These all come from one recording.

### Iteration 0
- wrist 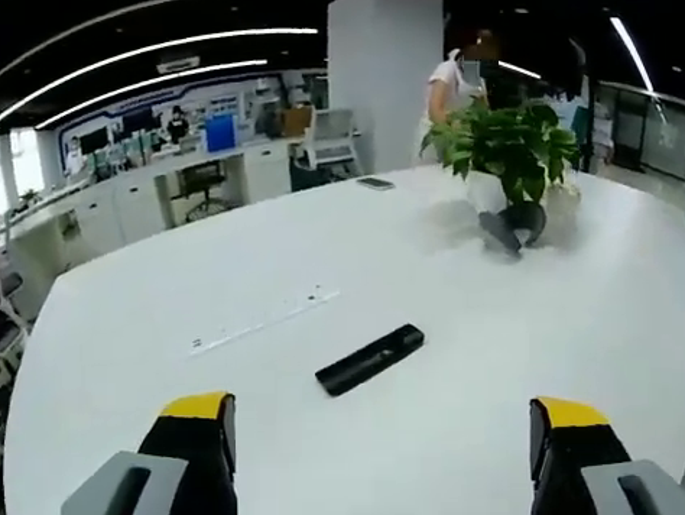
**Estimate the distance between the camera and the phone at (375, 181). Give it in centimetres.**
107.2 cm

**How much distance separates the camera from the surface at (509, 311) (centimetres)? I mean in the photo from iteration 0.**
41.5 cm

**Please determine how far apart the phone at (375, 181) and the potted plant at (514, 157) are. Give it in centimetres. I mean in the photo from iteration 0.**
57.7 cm


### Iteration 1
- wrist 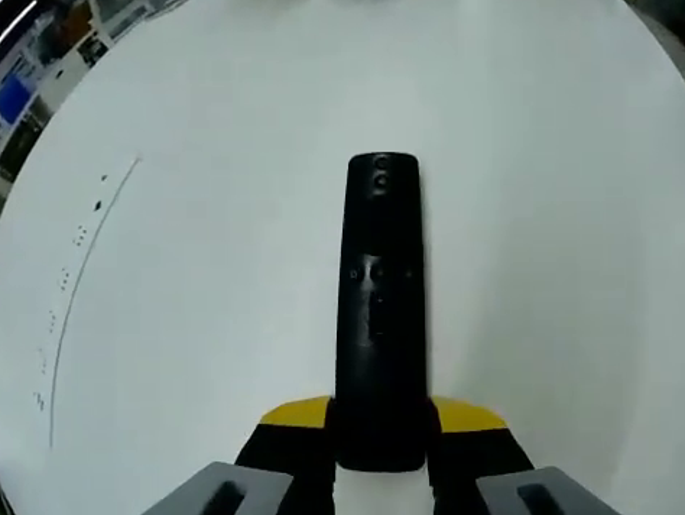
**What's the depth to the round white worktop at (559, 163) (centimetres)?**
15.1 cm

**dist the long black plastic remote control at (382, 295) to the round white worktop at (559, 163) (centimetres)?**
14.5 cm

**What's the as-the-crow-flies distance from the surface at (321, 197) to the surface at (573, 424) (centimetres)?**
18.4 cm

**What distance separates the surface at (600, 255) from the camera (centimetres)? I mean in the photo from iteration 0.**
50.1 cm


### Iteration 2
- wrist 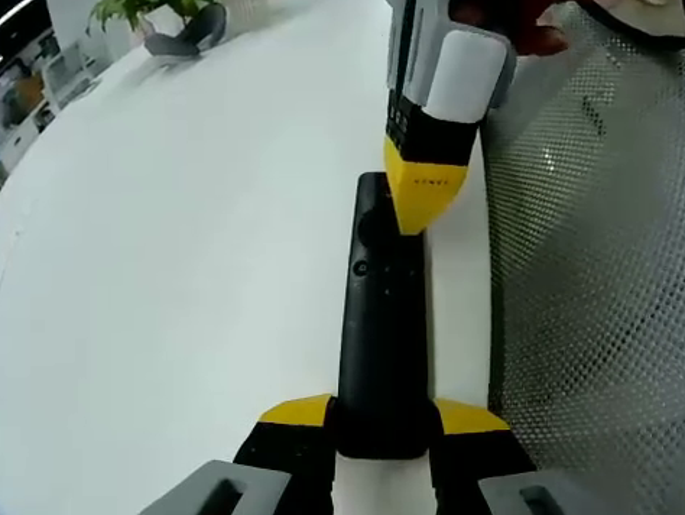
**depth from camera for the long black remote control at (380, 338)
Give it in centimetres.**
12.2 cm

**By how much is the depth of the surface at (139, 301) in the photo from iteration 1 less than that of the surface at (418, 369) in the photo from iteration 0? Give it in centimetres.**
17.9 cm

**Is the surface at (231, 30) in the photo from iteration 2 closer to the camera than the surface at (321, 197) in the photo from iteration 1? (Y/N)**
N

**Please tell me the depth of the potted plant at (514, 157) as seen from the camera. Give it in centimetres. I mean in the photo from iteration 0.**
55.5 cm

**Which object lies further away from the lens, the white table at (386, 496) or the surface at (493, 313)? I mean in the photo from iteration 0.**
The surface at (493, 313)

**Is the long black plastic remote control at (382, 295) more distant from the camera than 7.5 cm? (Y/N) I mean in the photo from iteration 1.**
Y

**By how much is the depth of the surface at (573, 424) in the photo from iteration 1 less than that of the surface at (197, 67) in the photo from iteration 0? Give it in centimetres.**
388.6 cm

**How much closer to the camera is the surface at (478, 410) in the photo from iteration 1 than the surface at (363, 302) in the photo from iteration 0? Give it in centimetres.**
39.7 cm

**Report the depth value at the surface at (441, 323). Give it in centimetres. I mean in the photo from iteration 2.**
13.9 cm

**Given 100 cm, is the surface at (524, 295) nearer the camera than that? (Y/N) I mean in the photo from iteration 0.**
Y

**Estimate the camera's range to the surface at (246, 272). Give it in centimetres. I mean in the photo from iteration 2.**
17.2 cm

